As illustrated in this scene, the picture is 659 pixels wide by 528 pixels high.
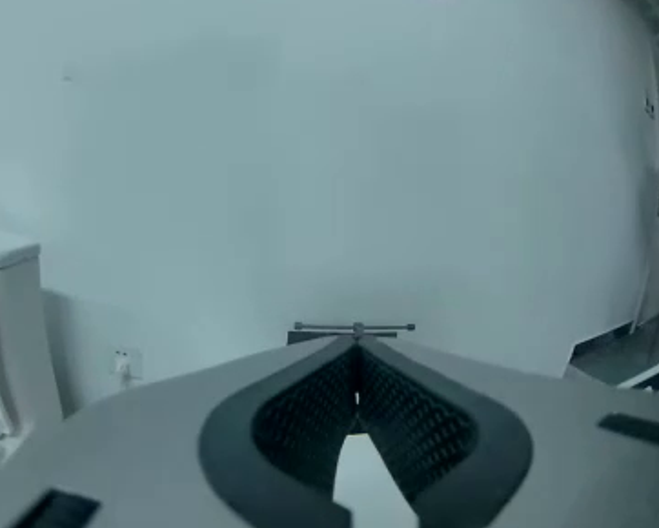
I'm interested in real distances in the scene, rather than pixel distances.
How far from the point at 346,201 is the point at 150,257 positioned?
0.440m

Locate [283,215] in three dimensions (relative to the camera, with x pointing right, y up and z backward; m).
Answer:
(-0.099, 0.100, -0.570)

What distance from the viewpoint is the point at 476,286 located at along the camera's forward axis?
0.743 meters

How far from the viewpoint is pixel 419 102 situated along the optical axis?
569 millimetres

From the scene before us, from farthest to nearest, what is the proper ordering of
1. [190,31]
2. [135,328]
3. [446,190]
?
[446,190], [135,328], [190,31]

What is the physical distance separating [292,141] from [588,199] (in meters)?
1.168

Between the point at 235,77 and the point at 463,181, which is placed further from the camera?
the point at 463,181

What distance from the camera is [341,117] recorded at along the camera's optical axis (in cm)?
54.1

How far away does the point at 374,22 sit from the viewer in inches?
19.39

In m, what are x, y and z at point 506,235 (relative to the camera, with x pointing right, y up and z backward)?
(0.533, 0.068, -0.731)

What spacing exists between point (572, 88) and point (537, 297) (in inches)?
32.48

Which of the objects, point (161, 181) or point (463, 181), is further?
point (463, 181)

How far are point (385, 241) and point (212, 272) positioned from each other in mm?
392

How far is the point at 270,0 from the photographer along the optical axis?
43.2 centimetres

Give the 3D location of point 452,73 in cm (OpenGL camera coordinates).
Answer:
(32.6, 49.3, -56.8)

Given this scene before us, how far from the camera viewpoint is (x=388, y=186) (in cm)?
60.6

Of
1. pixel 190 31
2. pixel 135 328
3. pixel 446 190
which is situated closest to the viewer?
pixel 190 31

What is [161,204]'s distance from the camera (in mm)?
507

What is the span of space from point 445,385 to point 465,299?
29.78 inches

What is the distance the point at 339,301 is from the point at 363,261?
10.9 centimetres

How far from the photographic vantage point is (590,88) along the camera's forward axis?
2.336ft

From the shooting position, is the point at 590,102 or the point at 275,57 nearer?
the point at 275,57

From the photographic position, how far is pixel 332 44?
490 mm
